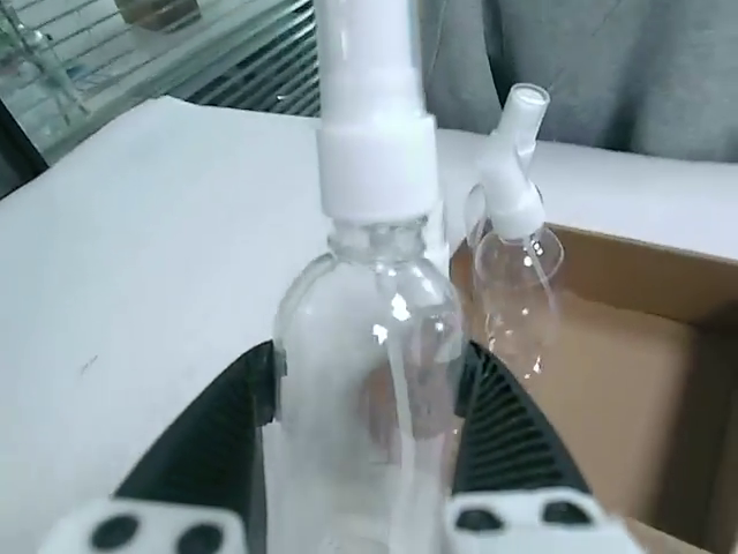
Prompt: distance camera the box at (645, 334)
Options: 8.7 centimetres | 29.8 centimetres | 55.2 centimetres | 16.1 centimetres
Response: 29.8 centimetres

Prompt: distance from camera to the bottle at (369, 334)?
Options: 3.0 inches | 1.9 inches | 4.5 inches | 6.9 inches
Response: 4.5 inches

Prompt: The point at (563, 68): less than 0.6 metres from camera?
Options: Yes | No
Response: Yes

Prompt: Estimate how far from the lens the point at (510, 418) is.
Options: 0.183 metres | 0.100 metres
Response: 0.100 metres

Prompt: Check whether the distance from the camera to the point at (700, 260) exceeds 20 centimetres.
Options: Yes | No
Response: Yes

